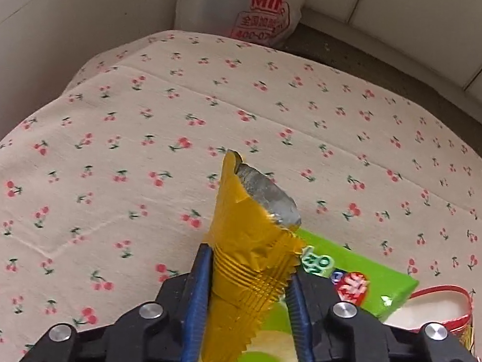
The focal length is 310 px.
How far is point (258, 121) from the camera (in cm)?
27.1
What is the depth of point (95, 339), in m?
0.067
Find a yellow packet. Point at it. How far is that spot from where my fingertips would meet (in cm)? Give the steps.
Where the fingertips would meet: at (247, 259), depth: about 13.1 cm
Yellow packet: at (255, 252), depth: about 10.0 cm
Ahead = object depth - fingertip depth = 10.0 - 13.1 = -3.1 cm
Right of the fingertips: about 0.3 cm
Down from the fingertips: about -1.0 cm
Total distance = sqrt(ahead^2 + right^2 + down^2) = sqrt((-3.1)^2 + 0.3^2 + (-1.0)^2) = 3.3 cm
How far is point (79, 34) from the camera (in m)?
0.397
